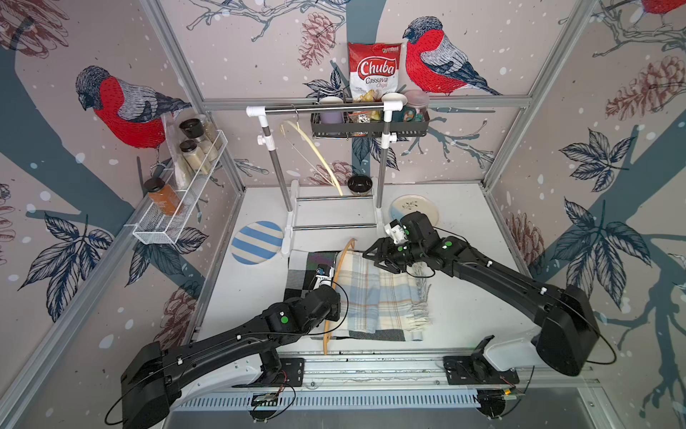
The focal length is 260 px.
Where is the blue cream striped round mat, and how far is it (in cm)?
(255, 242), 103.6 cm
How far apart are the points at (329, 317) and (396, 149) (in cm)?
78.0
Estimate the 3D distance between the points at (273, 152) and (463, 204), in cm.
84.2
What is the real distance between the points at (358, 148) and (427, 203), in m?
0.396
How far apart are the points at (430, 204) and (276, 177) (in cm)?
67.3
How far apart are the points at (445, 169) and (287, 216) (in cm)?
77.7
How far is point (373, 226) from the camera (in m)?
0.994
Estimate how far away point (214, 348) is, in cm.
47.2
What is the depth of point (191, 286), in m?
0.907
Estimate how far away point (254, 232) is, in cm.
107.2
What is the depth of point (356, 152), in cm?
117.6
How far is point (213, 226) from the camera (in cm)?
115.0
